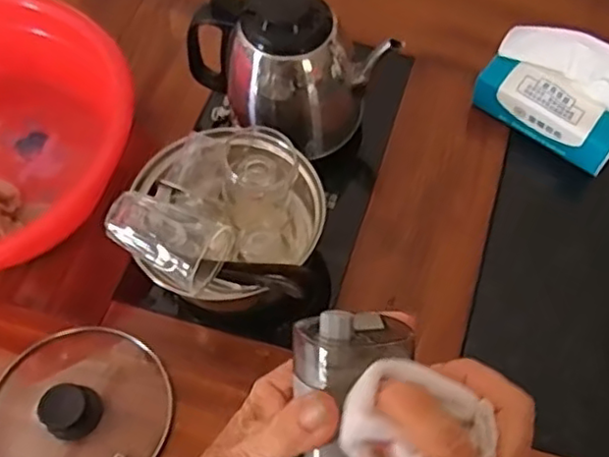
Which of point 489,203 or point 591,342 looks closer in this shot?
point 591,342

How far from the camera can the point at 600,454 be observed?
0.51 metres

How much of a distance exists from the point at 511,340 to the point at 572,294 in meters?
0.08

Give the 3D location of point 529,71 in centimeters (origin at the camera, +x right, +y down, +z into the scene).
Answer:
(23.2, -16.0, 63.7)

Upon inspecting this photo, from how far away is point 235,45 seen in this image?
600 millimetres

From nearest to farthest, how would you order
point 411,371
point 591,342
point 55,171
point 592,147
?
point 411,371 < point 591,342 < point 592,147 < point 55,171

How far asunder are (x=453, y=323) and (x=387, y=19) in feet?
1.25

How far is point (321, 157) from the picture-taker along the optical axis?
26.35 inches

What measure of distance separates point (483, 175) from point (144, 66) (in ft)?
1.28

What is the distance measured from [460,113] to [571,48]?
0.423ft

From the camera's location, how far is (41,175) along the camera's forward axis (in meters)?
0.67

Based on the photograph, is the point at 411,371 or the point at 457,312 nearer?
the point at 411,371

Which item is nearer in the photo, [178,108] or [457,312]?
[457,312]

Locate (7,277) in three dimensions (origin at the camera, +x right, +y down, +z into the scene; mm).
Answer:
(-271, 48, 632)

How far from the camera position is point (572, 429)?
0.53 metres

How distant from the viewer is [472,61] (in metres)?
0.72

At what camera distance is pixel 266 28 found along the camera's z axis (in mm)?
575

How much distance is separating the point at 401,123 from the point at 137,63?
0.30 meters

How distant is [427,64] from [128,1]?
357mm

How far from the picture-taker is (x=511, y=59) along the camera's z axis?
65.0 cm

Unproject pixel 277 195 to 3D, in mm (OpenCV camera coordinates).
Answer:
(-20, -28, 561)

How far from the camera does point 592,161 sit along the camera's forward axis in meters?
0.62

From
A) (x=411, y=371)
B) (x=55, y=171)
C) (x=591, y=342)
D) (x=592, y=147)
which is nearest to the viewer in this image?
(x=411, y=371)
